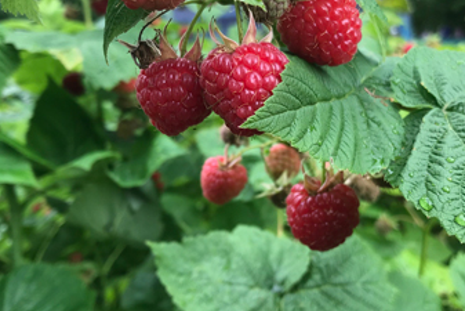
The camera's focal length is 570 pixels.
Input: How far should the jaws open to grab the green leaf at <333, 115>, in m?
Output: around 0.027 m
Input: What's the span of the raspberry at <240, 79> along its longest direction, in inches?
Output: around 1.0 in
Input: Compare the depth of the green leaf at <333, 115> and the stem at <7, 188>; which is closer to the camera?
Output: the green leaf
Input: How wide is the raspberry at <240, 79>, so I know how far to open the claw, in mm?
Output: around 17 mm
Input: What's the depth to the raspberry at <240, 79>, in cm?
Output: around 12.9 cm
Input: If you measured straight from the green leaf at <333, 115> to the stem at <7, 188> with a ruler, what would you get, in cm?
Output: around 21.8 cm
